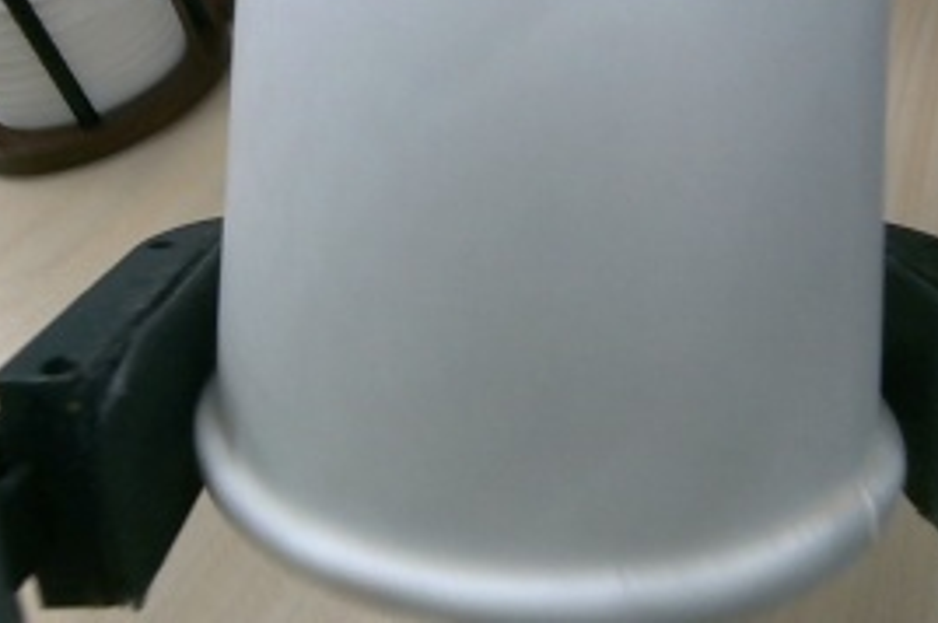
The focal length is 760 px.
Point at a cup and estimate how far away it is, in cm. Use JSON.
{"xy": [554, 99], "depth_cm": 5.3}
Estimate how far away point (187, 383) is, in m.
0.077
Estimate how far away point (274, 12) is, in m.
0.062
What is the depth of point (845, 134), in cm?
6.1
